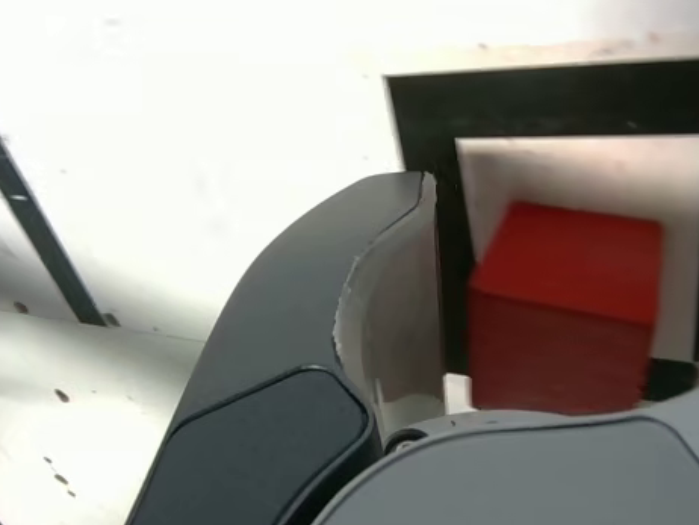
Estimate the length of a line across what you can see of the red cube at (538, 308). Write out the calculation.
Physical size ≈ 4.2 cm
Edge pixels: (467, 302), (656, 318)
Size in the image = √((656 − 467)² + (318 − 302)²) = 190 px
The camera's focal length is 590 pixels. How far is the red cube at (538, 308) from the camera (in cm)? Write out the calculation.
Distance from the camera = focal length × physical size ÷ size in the image = 590 × 4.2 ÷ 190 = 13.0 cm
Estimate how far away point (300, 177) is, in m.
0.186
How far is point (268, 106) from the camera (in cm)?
17.5
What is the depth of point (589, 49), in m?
0.135
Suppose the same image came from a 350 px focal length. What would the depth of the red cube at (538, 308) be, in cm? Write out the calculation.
Distance from the camera = focal length × physical size ÷ size in the image = 350 × 4.2 ÷ 190 = 7.7 cm
